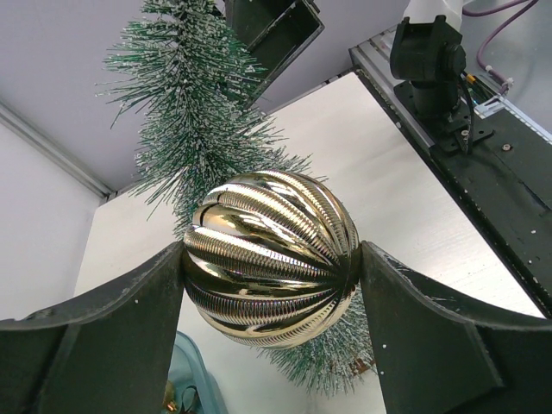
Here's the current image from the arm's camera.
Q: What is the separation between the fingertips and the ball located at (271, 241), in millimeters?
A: 26 millimeters away.
